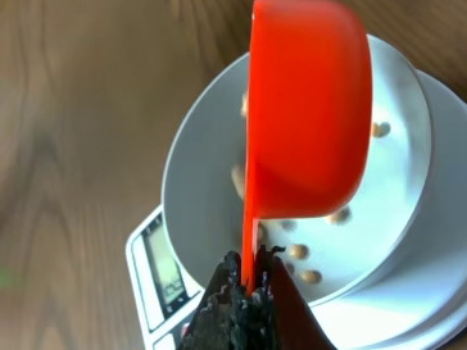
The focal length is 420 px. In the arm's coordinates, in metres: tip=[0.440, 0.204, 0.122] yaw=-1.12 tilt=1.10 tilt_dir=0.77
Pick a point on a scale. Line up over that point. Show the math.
Scale: at (389, 322)
Spot straight below the gripper: (366, 348)
Gap right in the image ≈ 0.012 m
Gap up in the image ≈ 0.008 m
Image right, in the arm's axes = (cos(yaw), sin(yaw)) = (cos(-1.12), sin(-1.12)) = (0.436, -0.900)
Image up, in the arm's axes = (-sin(yaw), cos(yaw)) = (0.900, 0.436)
Move = gap right × image right + gap up × image up = 0.012 × (0.436, -0.900) + 0.008 × (0.900, 0.436) = (0.012, -0.007) m
Target = tip + move = (0.440, 0.204) + (0.012, -0.007) = (0.452, 0.197) m
Distance to move = √(0.012² + (-0.007)²) = 0.014 m
Lined up before moving (within 0.02 m)? 0.014 < 0.02, so yes
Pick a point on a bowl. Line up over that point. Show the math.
Bowl: at (349, 250)
Spot straight below the gripper: (366, 348)
Gap right in the image ≈ 0.004 m
Gap up in the image ≈ 0.034 m
Image right, in the arm's axes = (cos(yaw), sin(yaw)) = (cos(-1.12), sin(-1.12)) = (0.436, -0.900)
Image up, in the arm's axes = (-sin(yaw), cos(yaw)) = (0.900, 0.436)
Move = gap right × image right + gap up × image up = 0.004 × (0.436, -0.900) + 0.034 × (0.900, 0.436) = (0.032, 0.011) m
Target = tip + move = (0.440, 0.204) + (0.032, 0.011) = (0.472, 0.215) m
Distance to move = √(0.032² + 0.011²) = 0.034 m
Lined up before moving (within 0.02 m)? 0.034 ≥ 0.02, so no
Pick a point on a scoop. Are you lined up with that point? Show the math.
Scoop: at (309, 75)
Spot straight below the gripper: (366, 348)
Gap right in the image ≈ 0.028 m, ignoring height (the point only appears left of the landing spot because of the viewpoint)
Gap up in the image ≈ 0.044 m
Image right, in the arm's axes = (cos(yaw), sin(yaw)) = (cos(-1.12), sin(-1.12)) = (0.436, -0.900)
Image up, in the arm's axes = (-sin(yaw), cos(yaw)) = (0.900, 0.436)
Move = gap right × image right + gap up × image up = 0.028 × (0.436, -0.900) + 0.044 × (0.900, 0.436) = (0.052, -0.006) m
Target = tip + move = (0.440, 0.204) + (0.052, -0.006) = (0.492, 0.198) m
Distance to move = √(0.052² + (-0.006)²) = 0.052 m
Lined up (within 0.02 m)? 0.052 ≥ 0.02, so no
